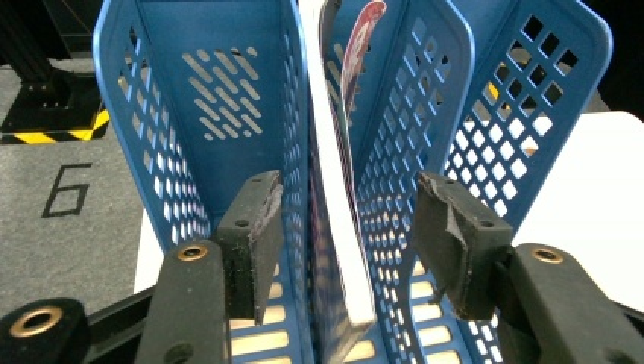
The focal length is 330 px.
What's the depth to the divider wall at pixel (x=299, y=188)? [inches] Use a full sentence.
The distance from the camera to the divider wall at pixel (x=299, y=188) is 8.2 in.
I want to know how far the magazine at pixel (x=342, y=228) is from the camera. [inches] Use a full sentence.
The depth of the magazine at pixel (x=342, y=228) is 4.0 in.
Based on this photo, what's the distance between the magazine at pixel (x=342, y=228) and point (x=97, y=235)? [inches] Use a full sentence.
As the crow flies, the magazine at pixel (x=342, y=228) to point (x=97, y=235) is 45.2 in.
Range to point (x=49, y=263)? [inches] Use a full sentence.
The camera sees point (x=49, y=263) at a depth of 37.2 in.
How much distance separates the camera from point (x=542, y=240)? [inches] Use a full sentence.
The camera sees point (x=542, y=240) at a depth of 16.5 in.
Of point (x=337, y=182) and point (x=73, y=219), which sits deeper in the scene? Use a full sentence.
Measured from the camera, the farther of point (x=337, y=182) and point (x=73, y=219) is point (x=73, y=219).
Is the distance from the camera to point (x=623, y=59) smaller than the distance from the camera to point (x=97, y=235)?
Nope
Can you measure the divider wall at pixel (x=299, y=188) to point (x=623, y=59)? [inches] Use a full sentence.
The actual distance between the divider wall at pixel (x=299, y=188) and point (x=623, y=59) is close to 70.4 in.
